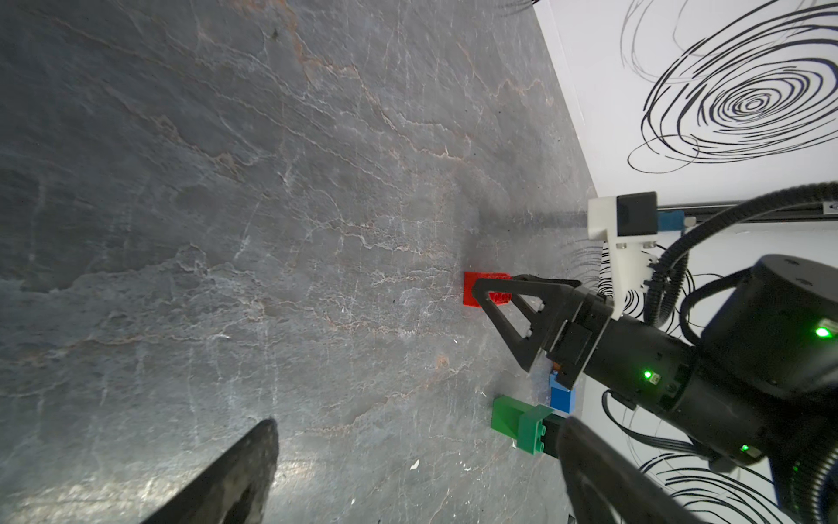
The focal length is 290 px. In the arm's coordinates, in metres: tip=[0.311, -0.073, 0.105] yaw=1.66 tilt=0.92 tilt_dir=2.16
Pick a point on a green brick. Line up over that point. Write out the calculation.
Green brick: pixel (517, 422)
Spot straight below the gripper: (280, 354)
Offset right in the image ≈ 0.246 m
Offset up in the image ≈ -0.135 m
Image right, in the arm's axes = (cos(yaw), sin(yaw)) = (cos(1.66), sin(1.66)) = (-0.089, 0.996)
Image up, in the arm's axes = (-sin(yaw), cos(yaw)) = (-0.996, -0.089)
Move = offset right × image right + offset up × image up = 0.246 × (-0.089, 0.996) + (-0.135) × (-0.996, -0.089) = (0.113, 0.257) m
Goal = tip + move = (0.311, -0.073) + (0.113, 0.257) = (0.424, 0.184) m
Length of the move = √(0.113² + 0.257²) = 0.281 m
Lined up already (within 0.02 m)? 0.281 ≥ 0.02, so no
